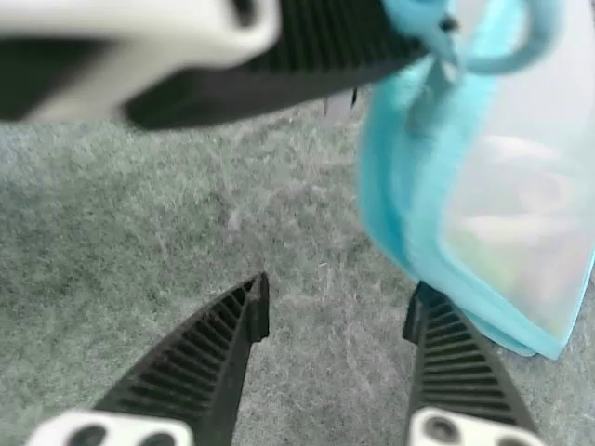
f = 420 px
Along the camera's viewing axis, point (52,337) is 18.2 cm out.
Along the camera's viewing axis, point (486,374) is 9.1 cm out.
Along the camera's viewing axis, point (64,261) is 18.8 cm out.
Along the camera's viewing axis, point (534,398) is 23.1 cm out.
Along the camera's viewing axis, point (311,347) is 20.7 cm out.
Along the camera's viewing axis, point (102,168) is 20.0 cm out.
